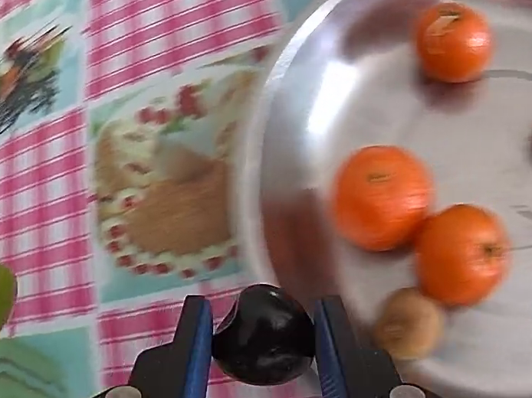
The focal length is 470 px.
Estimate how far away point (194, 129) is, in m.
0.24
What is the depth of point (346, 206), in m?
0.18
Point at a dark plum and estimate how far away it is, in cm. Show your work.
Location: (264, 335)
Edge pixels: (228, 314), (307, 369)
Span in the image = √((307 - 228)² + (369 - 314)²) = 96 px
Actual span ≈ 2.6 cm
Distance = focal length × actual span / span in the image = 470 × 2.6 / 96 = 12.7 cm
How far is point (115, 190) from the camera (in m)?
0.24
